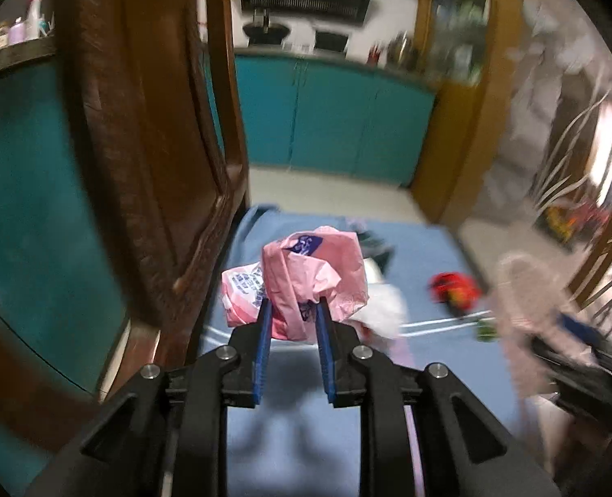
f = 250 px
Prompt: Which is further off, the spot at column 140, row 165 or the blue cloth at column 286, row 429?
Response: the blue cloth

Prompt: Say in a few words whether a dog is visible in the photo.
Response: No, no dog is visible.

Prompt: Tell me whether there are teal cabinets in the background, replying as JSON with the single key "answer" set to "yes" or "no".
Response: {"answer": "yes"}

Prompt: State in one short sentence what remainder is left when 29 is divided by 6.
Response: Dividing 29 by 6 leaves a remainder of 5.

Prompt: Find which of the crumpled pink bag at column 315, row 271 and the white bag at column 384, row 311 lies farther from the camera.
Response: the white bag

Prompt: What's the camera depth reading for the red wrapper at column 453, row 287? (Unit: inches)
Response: about 11.5 inches

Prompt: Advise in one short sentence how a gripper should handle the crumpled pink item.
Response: Pinch it gently but firmly, since it looks thin and could tear or slip.

